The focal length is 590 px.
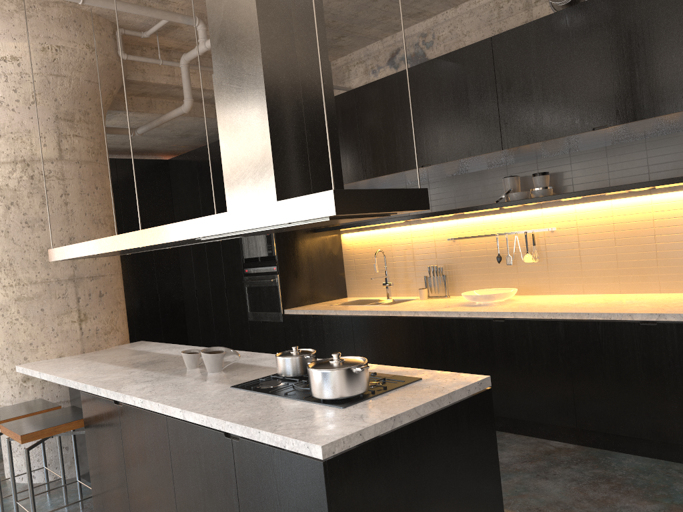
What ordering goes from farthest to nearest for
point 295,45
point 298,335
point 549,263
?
point 298,335, point 549,263, point 295,45

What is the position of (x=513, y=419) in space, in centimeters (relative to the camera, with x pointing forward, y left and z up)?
(456, -133, -126)

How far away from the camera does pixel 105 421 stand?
3259mm

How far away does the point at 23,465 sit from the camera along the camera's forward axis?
4.63 meters

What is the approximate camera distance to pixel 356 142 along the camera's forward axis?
18.0 feet

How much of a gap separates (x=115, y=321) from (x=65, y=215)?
3.16ft

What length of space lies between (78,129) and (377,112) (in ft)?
8.26

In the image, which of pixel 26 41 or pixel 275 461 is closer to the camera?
pixel 275 461

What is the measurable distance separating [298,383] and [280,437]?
0.77 meters

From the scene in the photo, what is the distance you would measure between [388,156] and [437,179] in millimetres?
1056

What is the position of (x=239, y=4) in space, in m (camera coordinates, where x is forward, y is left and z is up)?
(2.52, 0.44, 1.07)

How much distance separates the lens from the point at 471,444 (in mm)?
2479

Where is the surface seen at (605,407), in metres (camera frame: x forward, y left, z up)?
(4.03, -1.80, -1.03)

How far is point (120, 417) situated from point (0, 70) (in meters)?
2.96

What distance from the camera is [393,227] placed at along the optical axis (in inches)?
260

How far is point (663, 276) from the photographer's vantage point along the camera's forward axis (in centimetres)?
462

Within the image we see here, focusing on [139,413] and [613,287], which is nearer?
[139,413]

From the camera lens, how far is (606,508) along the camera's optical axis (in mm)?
3252

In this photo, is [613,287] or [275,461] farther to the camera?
[613,287]

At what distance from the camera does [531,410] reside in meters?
4.43

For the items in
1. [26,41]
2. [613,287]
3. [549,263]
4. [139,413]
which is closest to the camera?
[139,413]

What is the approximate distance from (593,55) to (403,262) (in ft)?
10.4

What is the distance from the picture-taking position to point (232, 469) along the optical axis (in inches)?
91.9
